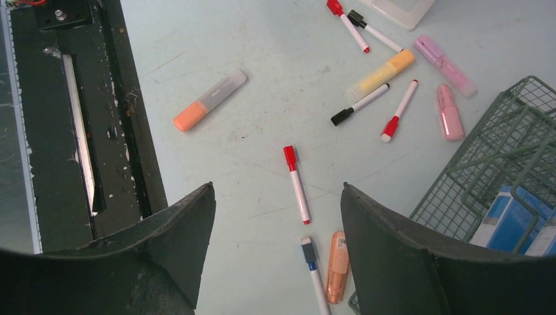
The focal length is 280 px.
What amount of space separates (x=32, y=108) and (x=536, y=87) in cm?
73.9

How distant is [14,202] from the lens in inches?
13.72

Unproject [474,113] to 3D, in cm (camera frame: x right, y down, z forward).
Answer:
(29.4, -6.7, 42.4)

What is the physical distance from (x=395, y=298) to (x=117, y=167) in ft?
1.25

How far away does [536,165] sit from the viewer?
0.40 meters

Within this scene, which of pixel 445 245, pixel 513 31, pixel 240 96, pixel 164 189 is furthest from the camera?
pixel 513 31

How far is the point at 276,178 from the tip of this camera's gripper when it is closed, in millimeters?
232

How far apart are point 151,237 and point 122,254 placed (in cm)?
1.6

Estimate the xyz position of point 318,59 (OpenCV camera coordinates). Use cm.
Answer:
(5.9, -14.8, 42.7)

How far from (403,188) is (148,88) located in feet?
1.26

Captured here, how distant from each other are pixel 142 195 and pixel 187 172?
0.06 m

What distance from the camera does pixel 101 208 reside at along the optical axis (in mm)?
354

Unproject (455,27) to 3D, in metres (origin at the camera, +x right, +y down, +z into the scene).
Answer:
(0.286, -0.212, 0.457)

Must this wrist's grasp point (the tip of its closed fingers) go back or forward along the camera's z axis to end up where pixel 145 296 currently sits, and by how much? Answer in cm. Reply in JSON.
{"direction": "back", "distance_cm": 7.8}

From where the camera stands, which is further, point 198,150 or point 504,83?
point 504,83

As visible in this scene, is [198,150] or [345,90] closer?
[198,150]

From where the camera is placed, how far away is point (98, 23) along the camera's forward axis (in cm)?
41.5

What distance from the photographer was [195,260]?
0.11 m

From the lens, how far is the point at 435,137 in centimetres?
41.0

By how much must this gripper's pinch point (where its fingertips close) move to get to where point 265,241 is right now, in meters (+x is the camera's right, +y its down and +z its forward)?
(-0.017, 0.091, 0.212)

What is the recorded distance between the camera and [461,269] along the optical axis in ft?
0.17

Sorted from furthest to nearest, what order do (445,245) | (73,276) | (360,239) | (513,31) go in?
1. (513,31)
2. (360,239)
3. (445,245)
4. (73,276)

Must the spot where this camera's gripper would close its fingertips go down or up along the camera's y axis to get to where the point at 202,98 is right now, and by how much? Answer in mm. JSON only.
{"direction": "up", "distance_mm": 98}

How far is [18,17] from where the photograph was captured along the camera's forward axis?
406mm

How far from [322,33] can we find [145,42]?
0.27m

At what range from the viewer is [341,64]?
0.43 m
